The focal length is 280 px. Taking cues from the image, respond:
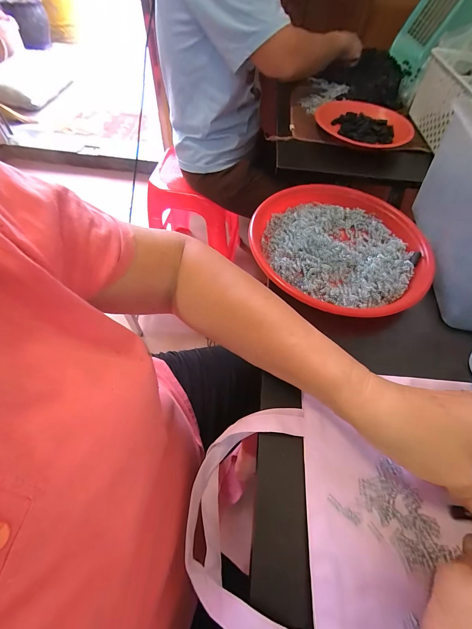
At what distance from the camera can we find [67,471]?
0.159 metres

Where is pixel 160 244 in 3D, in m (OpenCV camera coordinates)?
(-0.074, -0.069, 0.271)

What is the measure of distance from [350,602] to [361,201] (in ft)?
1.523

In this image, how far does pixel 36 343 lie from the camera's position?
0.544 ft

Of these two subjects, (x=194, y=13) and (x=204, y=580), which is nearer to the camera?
(x=204, y=580)

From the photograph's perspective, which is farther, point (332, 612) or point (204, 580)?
point (204, 580)

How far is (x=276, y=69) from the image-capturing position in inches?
25.38

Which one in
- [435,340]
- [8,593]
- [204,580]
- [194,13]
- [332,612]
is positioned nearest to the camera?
[8,593]

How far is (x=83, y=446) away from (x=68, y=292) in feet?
0.311

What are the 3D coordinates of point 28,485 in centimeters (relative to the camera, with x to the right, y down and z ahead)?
(-10.7, 8.9, 14.4)

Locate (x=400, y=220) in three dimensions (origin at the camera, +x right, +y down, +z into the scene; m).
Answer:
(0.243, -0.139, 0.410)

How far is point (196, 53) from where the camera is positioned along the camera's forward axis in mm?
648

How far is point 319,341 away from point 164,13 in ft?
2.692

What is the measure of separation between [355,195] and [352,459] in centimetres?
37.6

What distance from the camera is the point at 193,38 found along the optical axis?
61.9 cm

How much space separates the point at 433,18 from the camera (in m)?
0.868

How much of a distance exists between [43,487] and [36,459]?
15mm

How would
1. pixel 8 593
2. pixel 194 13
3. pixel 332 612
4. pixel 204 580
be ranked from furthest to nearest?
pixel 194 13
pixel 204 580
pixel 332 612
pixel 8 593

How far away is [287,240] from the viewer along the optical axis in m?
0.388

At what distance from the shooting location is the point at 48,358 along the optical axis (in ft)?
0.557

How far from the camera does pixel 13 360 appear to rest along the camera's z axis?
0.153m

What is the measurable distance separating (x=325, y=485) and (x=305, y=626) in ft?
0.288

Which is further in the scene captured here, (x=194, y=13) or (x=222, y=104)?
(x=222, y=104)
